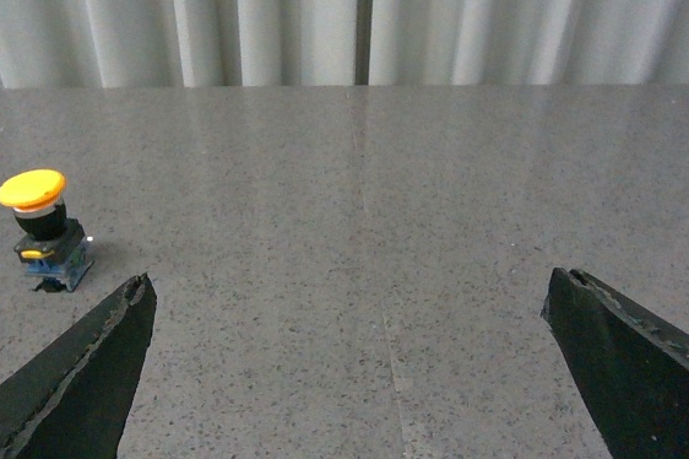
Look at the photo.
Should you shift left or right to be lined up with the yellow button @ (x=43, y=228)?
Left.

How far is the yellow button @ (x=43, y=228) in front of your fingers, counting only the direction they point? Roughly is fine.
18 cm forward.

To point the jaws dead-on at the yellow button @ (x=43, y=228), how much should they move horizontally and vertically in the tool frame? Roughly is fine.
17 cm left / 12 cm down.

